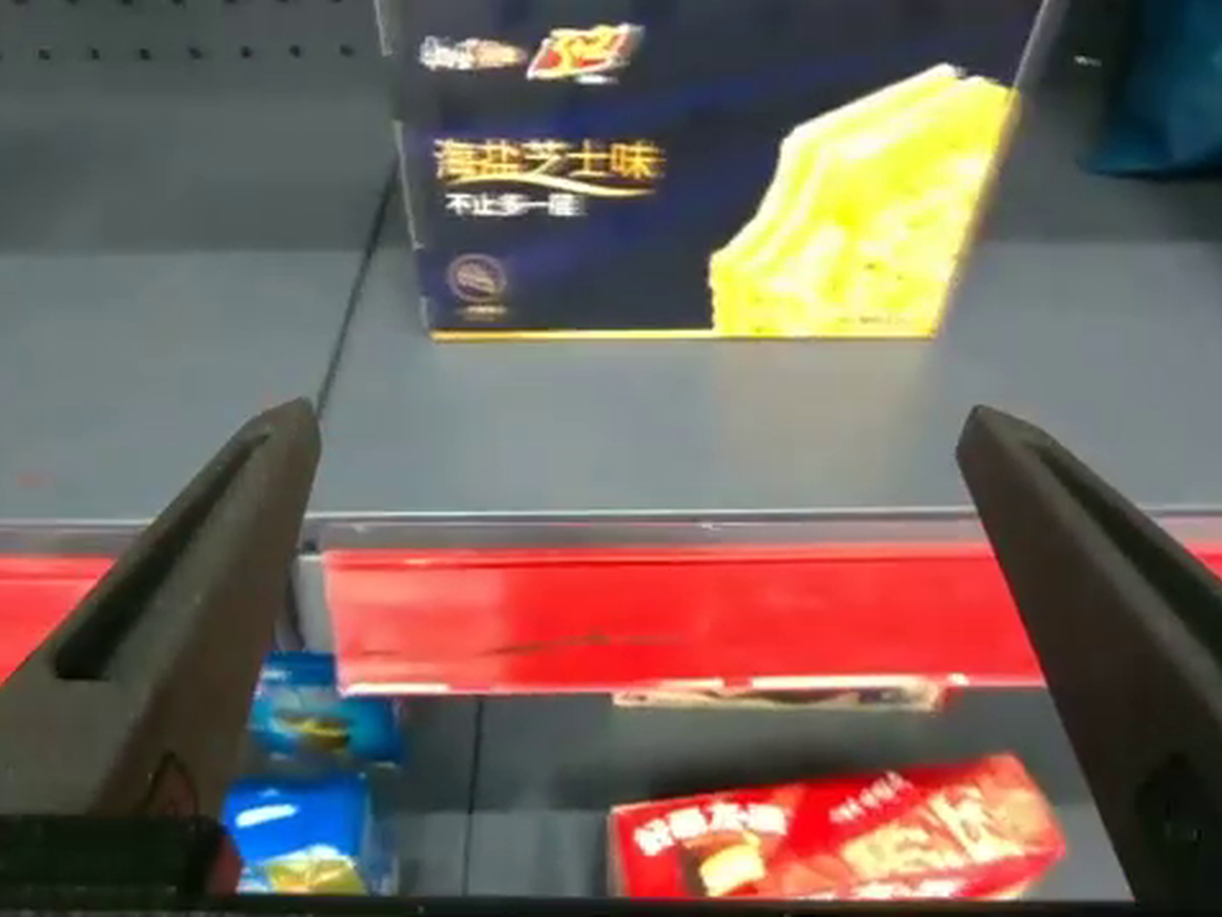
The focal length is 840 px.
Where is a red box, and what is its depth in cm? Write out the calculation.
Pixel: (846, 828)
Endpoints: (613, 878), (1057, 818)
Size in pixels = √((1057 - 613)² + (878 - 818)²) = 448 px
True size ≈ 26.0 cm
Depth = focal length × true size / size in pixels = 840 × 26.0 / 448 = 48.8 cm
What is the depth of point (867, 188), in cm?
24.8
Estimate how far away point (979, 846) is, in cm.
47.2
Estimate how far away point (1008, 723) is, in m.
0.643
